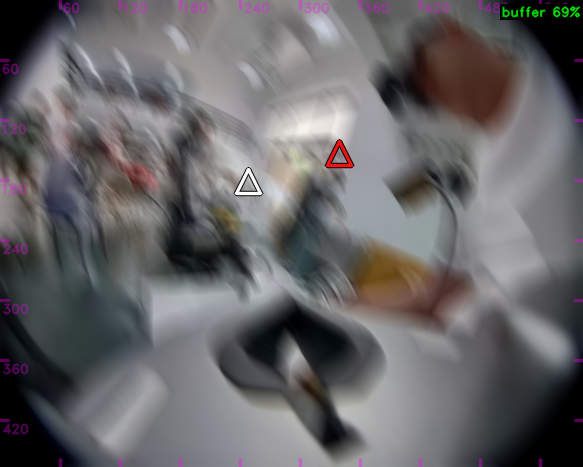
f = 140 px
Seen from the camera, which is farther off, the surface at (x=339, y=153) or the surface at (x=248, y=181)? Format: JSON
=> {"value": "surface at (x=248, y=181)"}
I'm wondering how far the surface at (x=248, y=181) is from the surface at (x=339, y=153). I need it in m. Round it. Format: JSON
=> {"value_m": 3.6}
